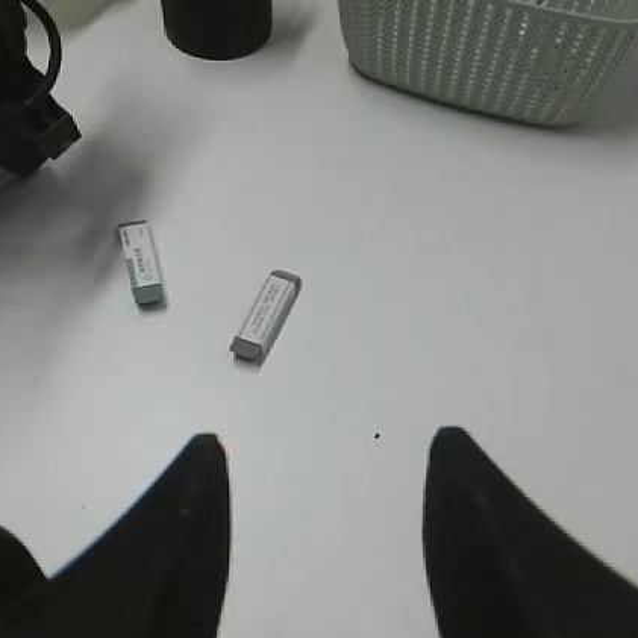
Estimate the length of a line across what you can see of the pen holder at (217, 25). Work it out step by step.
Actual size ≈ 7.1 cm
Edge pixels: (165, 30), (272, 30)
Apparent size = 272 − 165 = 107 px
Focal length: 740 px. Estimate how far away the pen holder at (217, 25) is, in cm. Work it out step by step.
Distance = focal length × actual size / apparent size = 740 × 7.1 / 107 = 49.1 cm
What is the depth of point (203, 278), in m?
0.403
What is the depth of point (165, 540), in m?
0.085
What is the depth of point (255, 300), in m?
0.395
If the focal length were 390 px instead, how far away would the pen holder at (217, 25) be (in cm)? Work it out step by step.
Distance = focal length × actual size / apparent size = 390 × 7.1 / 107 = 25.9 cm
